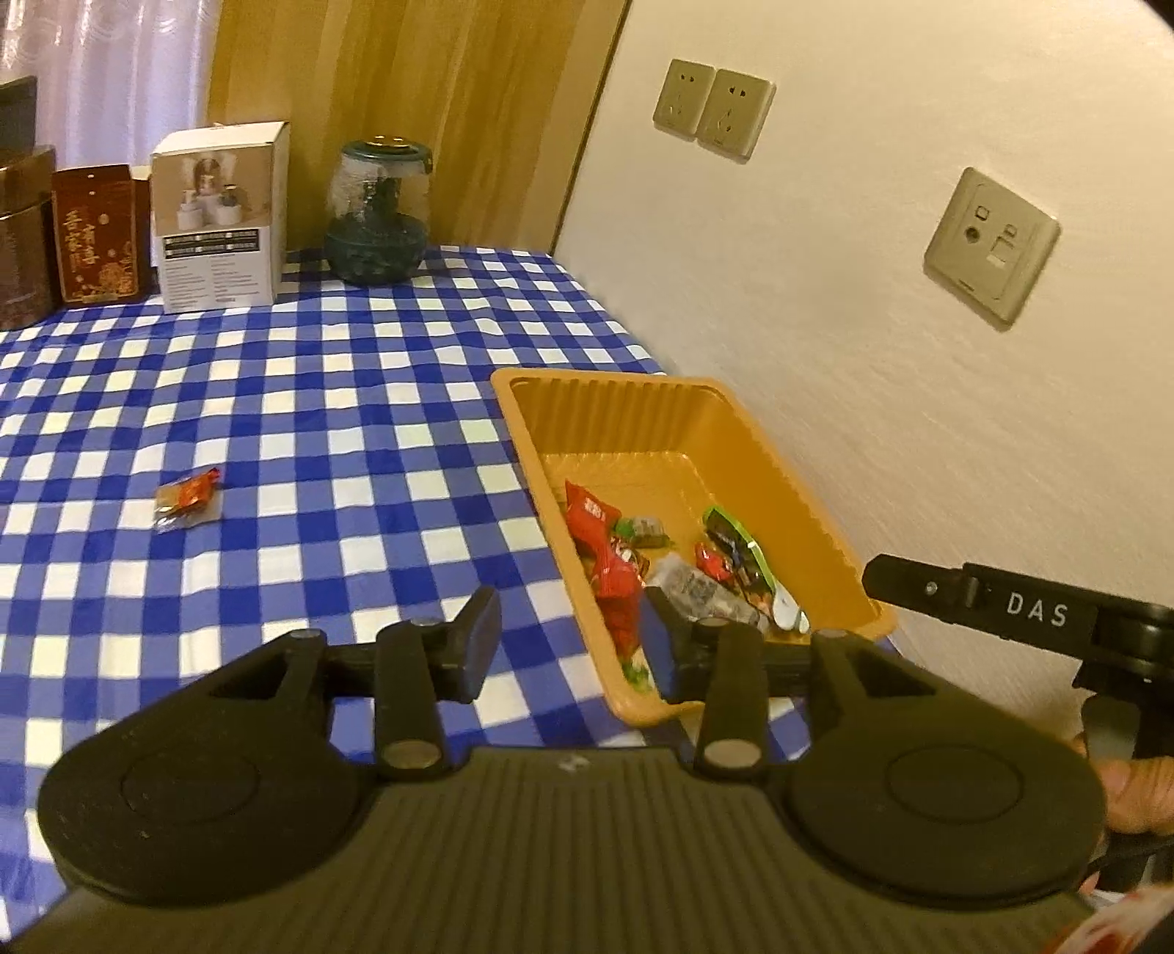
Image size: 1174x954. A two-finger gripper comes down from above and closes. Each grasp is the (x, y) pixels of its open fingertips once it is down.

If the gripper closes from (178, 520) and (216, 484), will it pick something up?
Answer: No

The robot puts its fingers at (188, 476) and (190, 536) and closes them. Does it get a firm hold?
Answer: Yes

